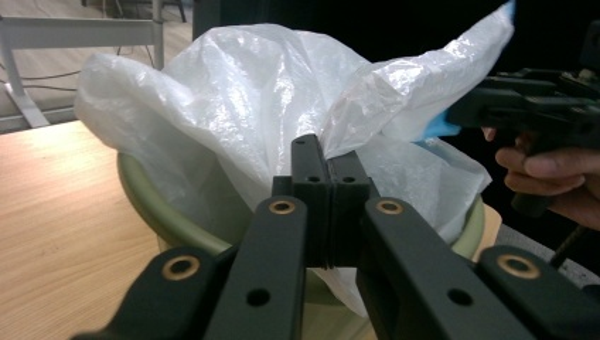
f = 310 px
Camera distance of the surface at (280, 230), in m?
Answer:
Maybe 0.067 metres.
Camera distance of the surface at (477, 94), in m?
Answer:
Maybe 0.187 metres.
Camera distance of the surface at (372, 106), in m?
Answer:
Maybe 0.112 metres.
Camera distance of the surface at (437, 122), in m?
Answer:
Maybe 0.194 metres.
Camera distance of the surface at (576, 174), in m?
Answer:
Maybe 0.226 metres.
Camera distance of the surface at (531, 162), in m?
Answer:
Maybe 0.224 metres.
